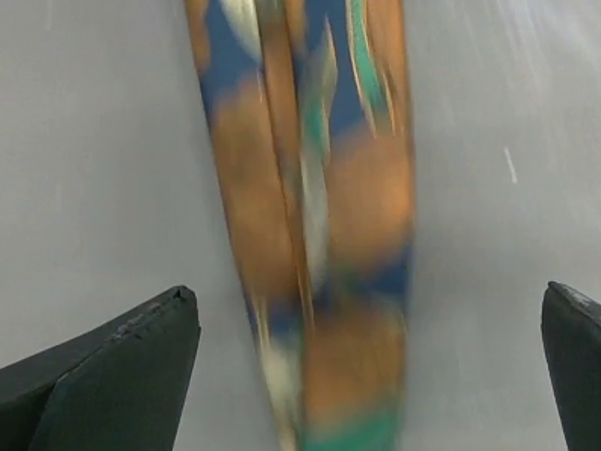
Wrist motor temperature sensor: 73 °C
Q1. how far away is the desk at 23,87 from the camera in this shot
A1. I'd say 18.5 cm.

Q2. Camera distance of the surface at 488,392?
A2. Around 17.8 cm.

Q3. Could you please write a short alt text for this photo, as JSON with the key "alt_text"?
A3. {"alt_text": "A blurry, colourful patterned strip on a grey surface, seen between two dark gripper fingers"}

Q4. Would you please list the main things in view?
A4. Two dark gripper fingers, a long patterned strip, a grey surface

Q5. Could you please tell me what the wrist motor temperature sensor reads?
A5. The wrist motor temperature sensor reads 73 °C.

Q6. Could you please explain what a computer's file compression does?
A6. File compression encodes data more compactly so that it takes up less storage space.

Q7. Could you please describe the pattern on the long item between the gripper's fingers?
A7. Brown rounded patches and green and cream leaf-like shapes on dark blue

Q8. How far is it from the desk at 23,87 over to the surface at 473,65?
A8. About 13.3 cm.

